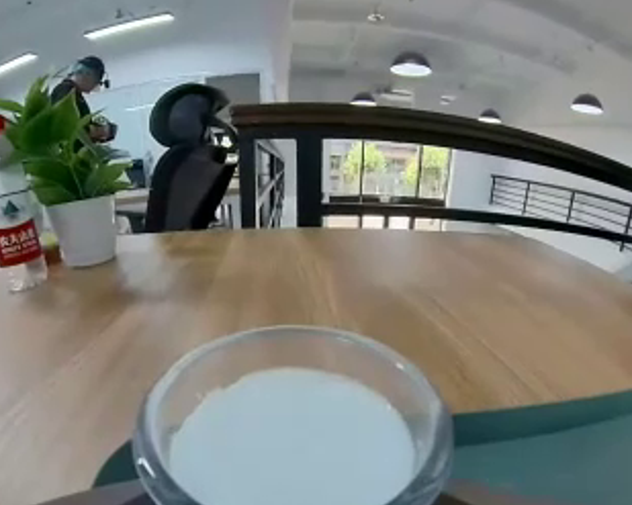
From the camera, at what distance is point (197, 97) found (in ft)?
2.705

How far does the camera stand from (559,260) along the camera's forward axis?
617 millimetres

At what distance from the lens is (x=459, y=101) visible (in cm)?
772.5

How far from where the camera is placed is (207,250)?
1.876 ft

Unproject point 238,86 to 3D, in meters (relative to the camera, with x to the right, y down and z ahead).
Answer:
(-1.315, -2.992, 5.336)

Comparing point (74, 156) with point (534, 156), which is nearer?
point (74, 156)

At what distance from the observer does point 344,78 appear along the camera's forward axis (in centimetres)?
757.9

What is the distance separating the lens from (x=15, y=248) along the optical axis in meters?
0.354

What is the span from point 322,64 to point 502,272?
8.135 meters

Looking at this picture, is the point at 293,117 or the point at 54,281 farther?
the point at 293,117

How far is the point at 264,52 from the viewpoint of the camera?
206.24 inches

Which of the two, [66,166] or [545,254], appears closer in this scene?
[66,166]

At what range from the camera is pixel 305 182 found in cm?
82.8

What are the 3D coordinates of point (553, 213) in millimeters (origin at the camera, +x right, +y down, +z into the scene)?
(5623, -1170, 6648)

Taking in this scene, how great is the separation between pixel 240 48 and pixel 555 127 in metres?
7.288

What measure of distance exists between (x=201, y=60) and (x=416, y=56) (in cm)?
357.7

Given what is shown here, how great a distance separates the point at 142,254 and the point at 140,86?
6.236 m
